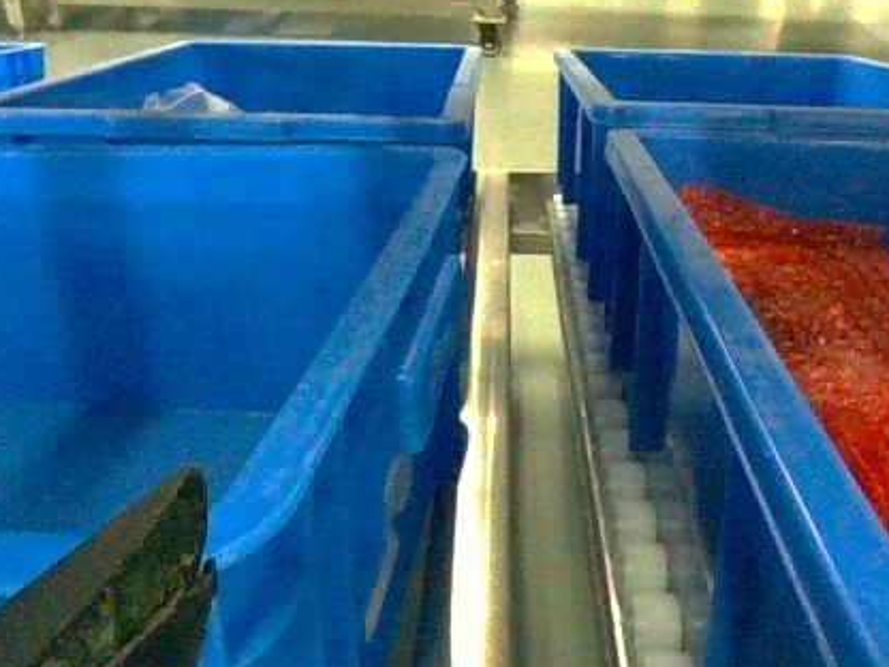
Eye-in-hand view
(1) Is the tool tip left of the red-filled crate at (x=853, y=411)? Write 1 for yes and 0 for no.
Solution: 1
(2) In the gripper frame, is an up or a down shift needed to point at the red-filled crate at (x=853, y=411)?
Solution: down
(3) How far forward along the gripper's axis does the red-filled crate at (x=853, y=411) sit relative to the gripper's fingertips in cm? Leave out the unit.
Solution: 20.6
